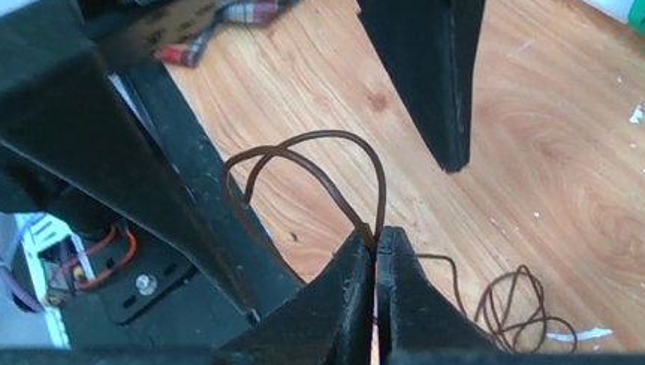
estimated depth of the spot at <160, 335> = 44.6 centimeters
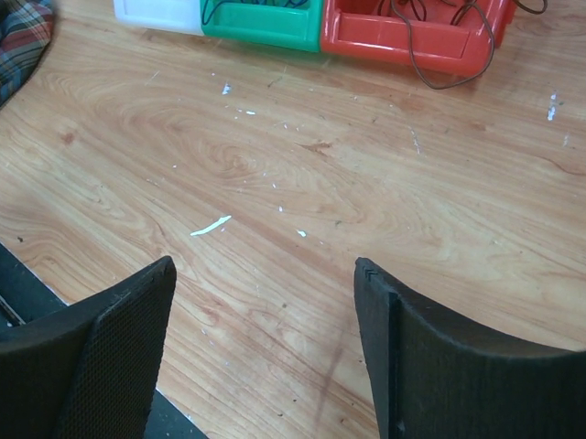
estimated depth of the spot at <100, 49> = 44.2 centimeters
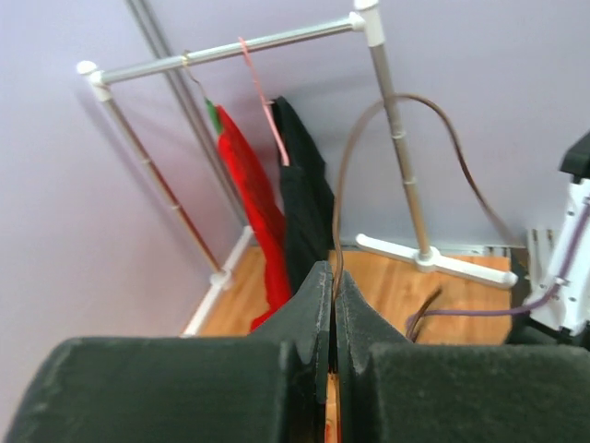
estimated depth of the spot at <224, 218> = 107.5 centimeters
